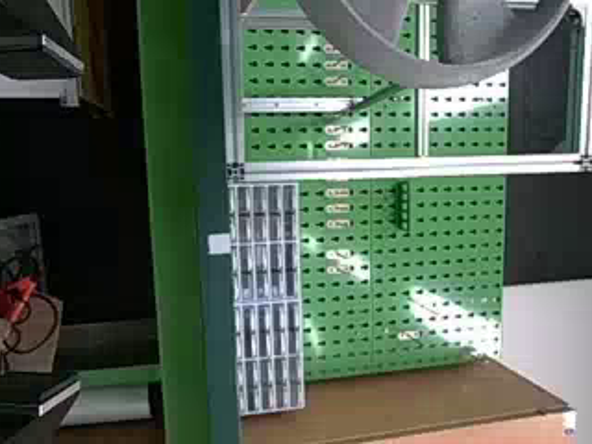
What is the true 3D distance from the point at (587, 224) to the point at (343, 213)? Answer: 1042 millimeters
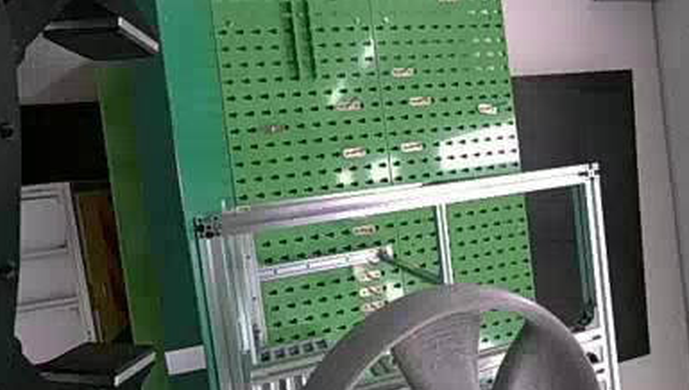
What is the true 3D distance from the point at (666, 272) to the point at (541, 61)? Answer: 1092 millimeters
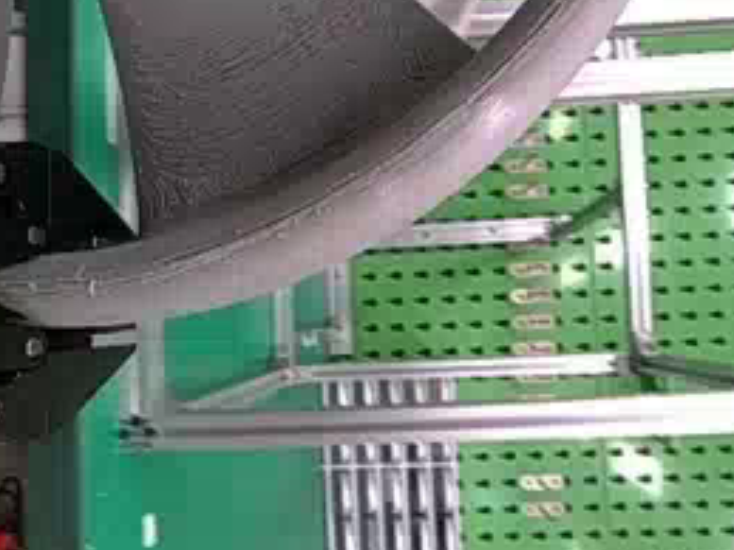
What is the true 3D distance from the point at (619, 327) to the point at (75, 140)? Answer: 1031 millimeters
